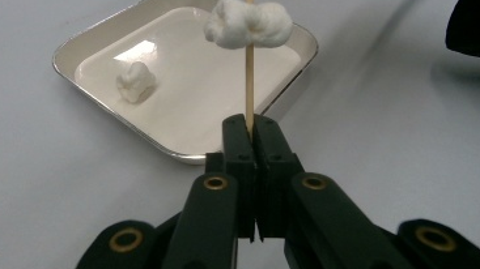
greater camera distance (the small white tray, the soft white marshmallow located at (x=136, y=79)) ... small white tray
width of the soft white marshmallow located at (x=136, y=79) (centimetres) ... 2.3
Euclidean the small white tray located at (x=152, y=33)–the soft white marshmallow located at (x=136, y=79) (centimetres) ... 7.8
